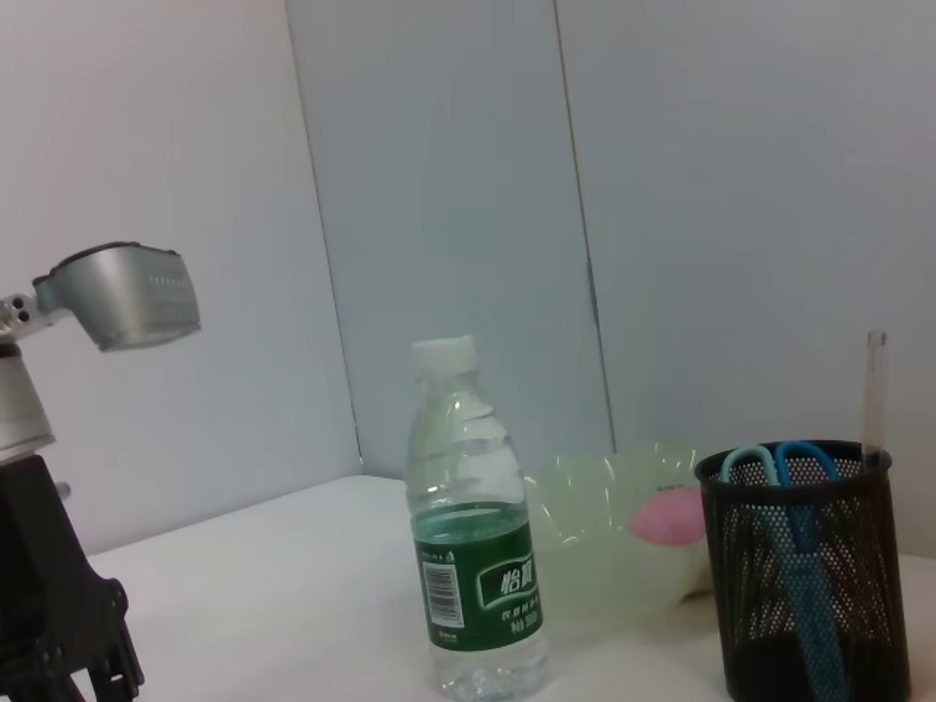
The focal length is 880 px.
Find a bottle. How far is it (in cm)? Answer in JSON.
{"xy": [465, 496], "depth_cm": 42.3}
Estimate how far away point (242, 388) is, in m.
0.928
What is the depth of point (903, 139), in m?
0.496
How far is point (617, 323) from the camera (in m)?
0.681
